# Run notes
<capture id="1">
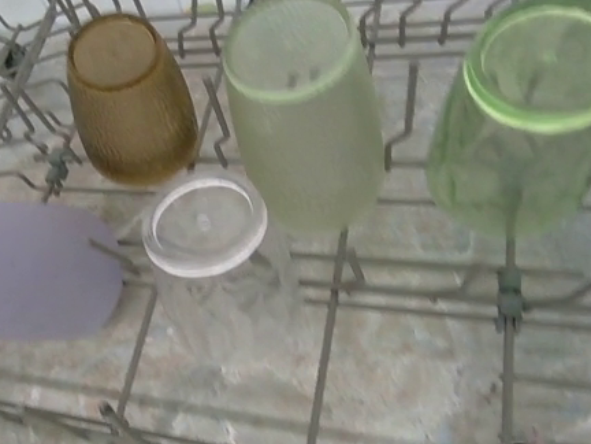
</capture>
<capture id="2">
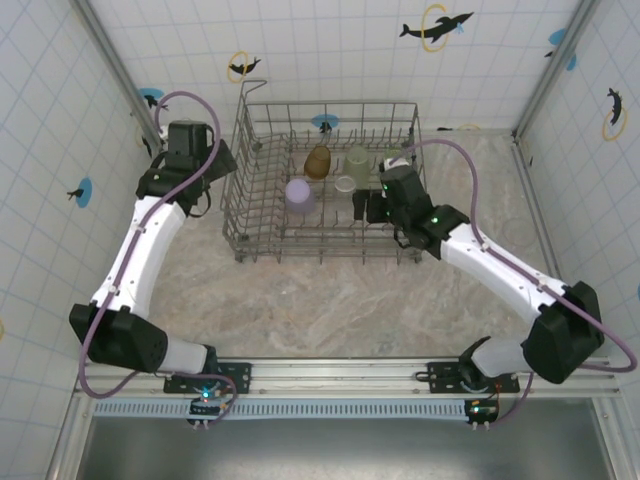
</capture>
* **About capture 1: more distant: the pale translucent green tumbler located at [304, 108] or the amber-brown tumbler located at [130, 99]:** amber-brown tumbler
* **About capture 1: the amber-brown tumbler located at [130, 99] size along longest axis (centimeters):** 9.6
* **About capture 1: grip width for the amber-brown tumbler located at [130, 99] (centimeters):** 6.5
